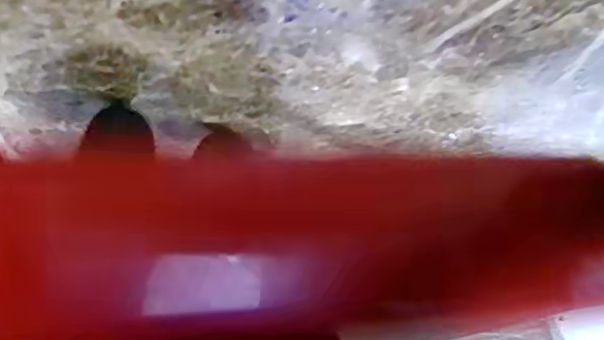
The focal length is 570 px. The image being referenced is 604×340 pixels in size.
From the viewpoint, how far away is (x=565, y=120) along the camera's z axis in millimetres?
176

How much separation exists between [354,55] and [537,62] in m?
0.047

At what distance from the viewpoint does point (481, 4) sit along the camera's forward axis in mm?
123

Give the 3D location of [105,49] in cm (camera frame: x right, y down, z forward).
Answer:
(-3.9, -2.4, 10.8)

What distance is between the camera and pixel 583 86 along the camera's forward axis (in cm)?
16.1

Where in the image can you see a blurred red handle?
(127, 246)

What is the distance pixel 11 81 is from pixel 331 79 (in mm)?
71

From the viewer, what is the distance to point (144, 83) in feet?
0.397

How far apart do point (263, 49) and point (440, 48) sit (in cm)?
4.0

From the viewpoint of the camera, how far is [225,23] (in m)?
0.110

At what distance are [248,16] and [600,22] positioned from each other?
7.9cm

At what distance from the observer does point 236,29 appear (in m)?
0.112

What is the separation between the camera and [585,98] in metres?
0.167

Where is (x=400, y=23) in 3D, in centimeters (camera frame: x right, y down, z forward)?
(1.9, -3.0, 12.2)

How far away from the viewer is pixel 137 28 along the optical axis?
0.106 meters
